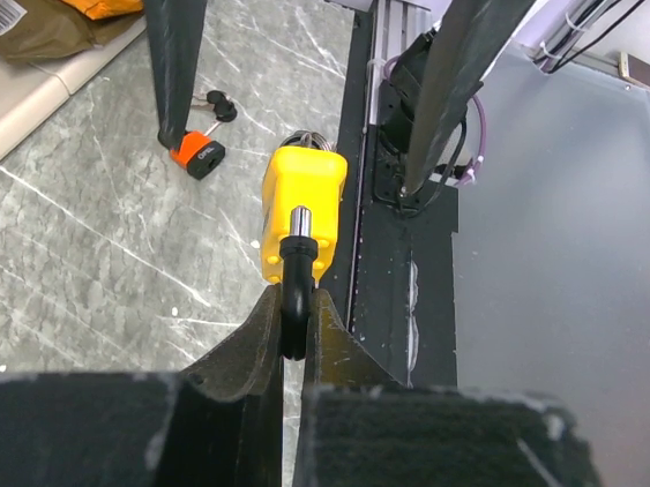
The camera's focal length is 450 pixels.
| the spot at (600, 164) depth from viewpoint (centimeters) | 68.1 |
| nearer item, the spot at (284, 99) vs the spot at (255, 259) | spot at (255, 259) |
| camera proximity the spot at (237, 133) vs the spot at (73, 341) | spot at (73, 341) |
